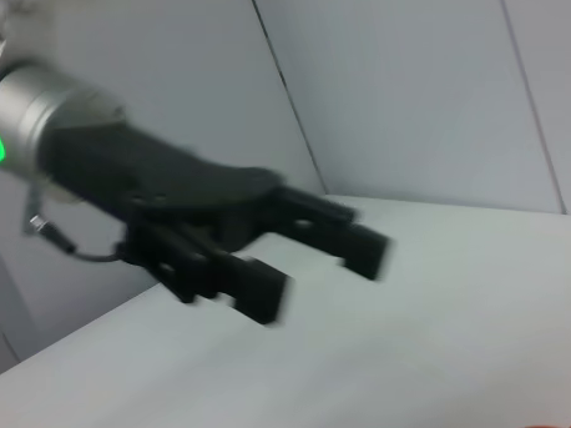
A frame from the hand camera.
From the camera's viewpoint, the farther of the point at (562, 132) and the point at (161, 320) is the point at (161, 320).
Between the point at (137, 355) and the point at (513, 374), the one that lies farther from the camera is the point at (137, 355).
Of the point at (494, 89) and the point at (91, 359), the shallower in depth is the point at (494, 89).
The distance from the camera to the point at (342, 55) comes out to 826 mm.
